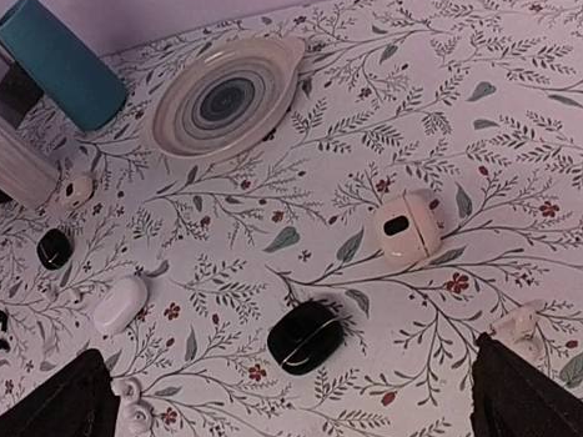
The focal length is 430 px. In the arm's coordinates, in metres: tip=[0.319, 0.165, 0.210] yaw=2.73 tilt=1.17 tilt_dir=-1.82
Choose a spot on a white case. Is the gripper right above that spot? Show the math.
White case: at (410, 225)
Where the gripper would land: (408, 418)
Offset right in the image ≈ 0.024 m
Offset up in the image ≈ 0.130 m
Image right, in the arm's axes = (cos(yaw), sin(yaw)) = (cos(2.73), sin(2.73)) = (-0.916, 0.400)
Image up, in the arm's axes = (-sin(yaw), cos(yaw)) = (-0.400, -0.916)
Move = offset right * image right + offset up * image up = 0.024 * (-0.916, 0.400) + 0.130 * (-0.400, -0.916) = (-0.074, -0.109) m
Goal = tip + move = (0.319, 0.165) + (-0.074, -0.109) = (0.245, 0.056) m
Distance to move = sqrt((-0.074)^2 + (-0.109)^2) = 0.132 m
Lined up (within 0.02 m)? 0.132 >= 0.02, so no
